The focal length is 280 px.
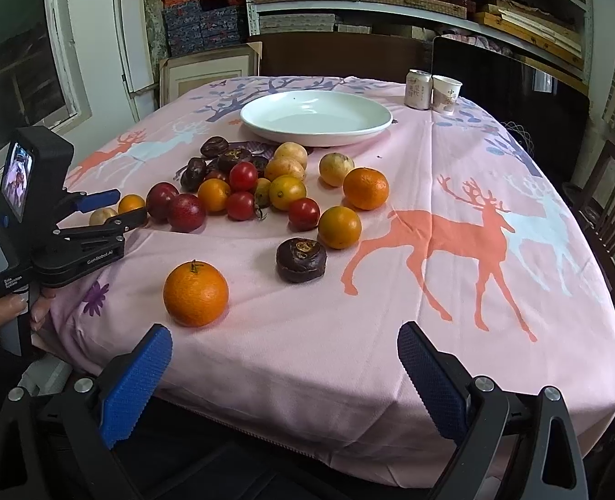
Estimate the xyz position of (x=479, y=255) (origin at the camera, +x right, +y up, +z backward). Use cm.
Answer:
(16.8, -0.6, -23.7)

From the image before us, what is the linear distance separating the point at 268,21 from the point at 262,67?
284mm

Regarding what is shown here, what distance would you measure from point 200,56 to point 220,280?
5.298ft

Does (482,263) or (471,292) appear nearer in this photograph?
(471,292)

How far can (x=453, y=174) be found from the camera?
1.123 ft

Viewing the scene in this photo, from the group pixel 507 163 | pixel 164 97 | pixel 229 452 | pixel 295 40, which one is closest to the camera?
pixel 229 452

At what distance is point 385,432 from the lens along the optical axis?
0.15 meters

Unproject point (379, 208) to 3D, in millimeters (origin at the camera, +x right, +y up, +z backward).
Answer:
(76, 43, -288)

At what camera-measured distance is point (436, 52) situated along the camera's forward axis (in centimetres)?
94.4

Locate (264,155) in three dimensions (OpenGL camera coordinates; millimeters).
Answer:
(-59, 134, -382)

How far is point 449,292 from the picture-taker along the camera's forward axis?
20.8cm

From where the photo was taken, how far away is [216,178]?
279 mm

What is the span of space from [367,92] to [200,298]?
67.7 centimetres

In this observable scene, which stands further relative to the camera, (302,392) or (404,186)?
(404,186)

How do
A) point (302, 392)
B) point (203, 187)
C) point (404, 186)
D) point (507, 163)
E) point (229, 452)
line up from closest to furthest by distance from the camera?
1. point (302, 392)
2. point (229, 452)
3. point (203, 187)
4. point (404, 186)
5. point (507, 163)

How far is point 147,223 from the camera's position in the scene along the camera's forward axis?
27.9cm

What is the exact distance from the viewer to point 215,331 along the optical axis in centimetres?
17.4

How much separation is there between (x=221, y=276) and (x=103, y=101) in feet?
5.09

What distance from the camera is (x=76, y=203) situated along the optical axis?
21.1 cm

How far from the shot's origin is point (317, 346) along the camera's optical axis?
17.2 centimetres

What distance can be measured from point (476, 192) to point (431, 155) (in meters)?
0.10

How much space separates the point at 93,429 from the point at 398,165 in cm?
39.7

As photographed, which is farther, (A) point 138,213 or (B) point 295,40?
(B) point 295,40
